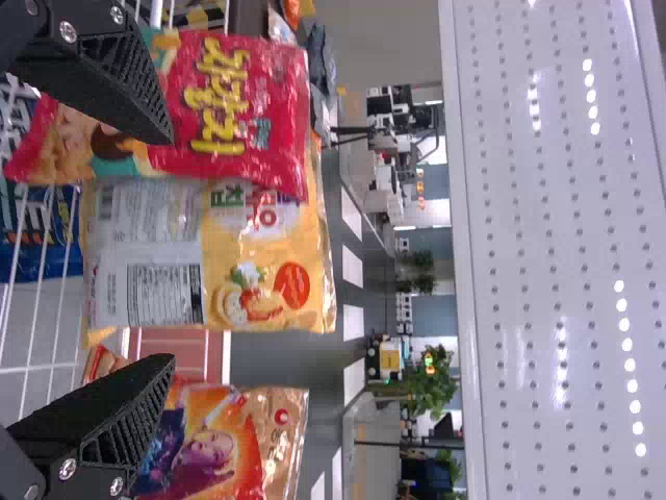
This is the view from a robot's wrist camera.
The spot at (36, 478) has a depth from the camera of 8.7 cm.
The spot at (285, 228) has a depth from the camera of 37.7 cm.
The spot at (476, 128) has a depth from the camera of 38.9 cm.
